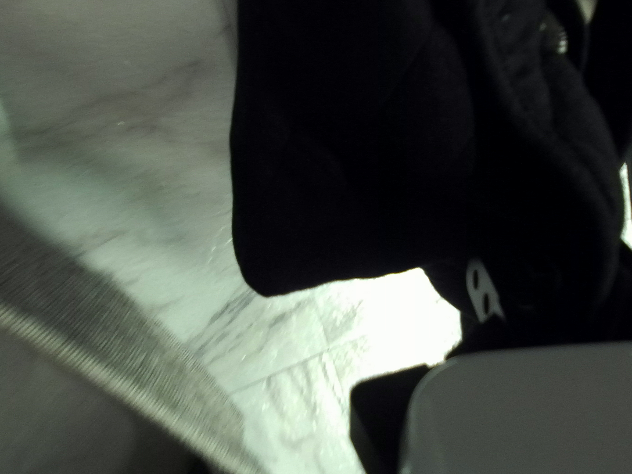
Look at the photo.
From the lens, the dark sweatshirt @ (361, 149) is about 0.111 m away.
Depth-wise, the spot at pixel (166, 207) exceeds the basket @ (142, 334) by 0.071 m.
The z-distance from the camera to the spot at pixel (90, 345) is 0.181 m.
